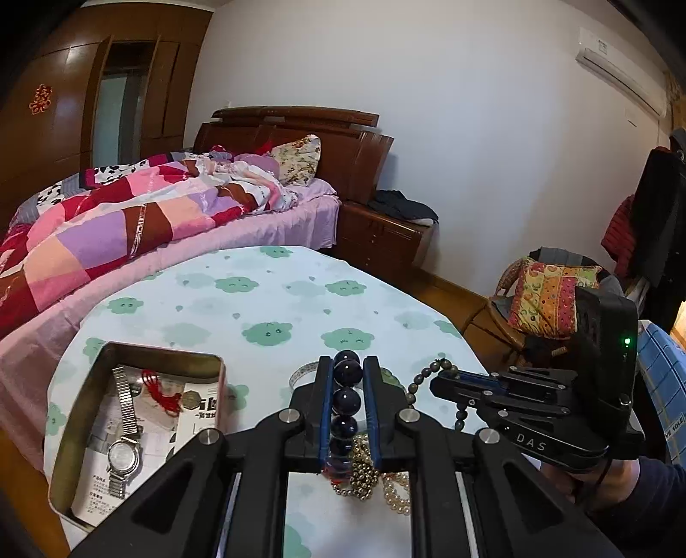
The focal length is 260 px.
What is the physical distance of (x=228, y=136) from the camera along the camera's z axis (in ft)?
6.216

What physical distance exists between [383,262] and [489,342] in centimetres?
76.3

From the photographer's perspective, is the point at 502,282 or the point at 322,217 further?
the point at 322,217

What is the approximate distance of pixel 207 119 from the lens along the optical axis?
218.7cm

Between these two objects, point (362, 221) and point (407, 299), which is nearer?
point (407, 299)

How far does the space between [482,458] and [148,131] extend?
3517mm

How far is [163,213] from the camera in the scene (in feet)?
2.430

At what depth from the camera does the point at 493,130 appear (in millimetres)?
1214

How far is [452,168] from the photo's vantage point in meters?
1.455

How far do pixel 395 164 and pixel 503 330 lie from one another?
130.8 centimetres

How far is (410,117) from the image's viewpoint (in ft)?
4.666

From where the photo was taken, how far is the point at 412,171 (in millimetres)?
1588

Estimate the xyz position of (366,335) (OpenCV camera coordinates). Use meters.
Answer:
(0.029, 0.056, 0.367)

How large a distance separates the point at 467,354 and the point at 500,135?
5.195 ft

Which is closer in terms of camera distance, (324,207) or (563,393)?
(563,393)

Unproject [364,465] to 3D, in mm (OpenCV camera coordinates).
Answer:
(17, 149, 199)

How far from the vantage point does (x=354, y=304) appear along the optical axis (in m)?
0.419
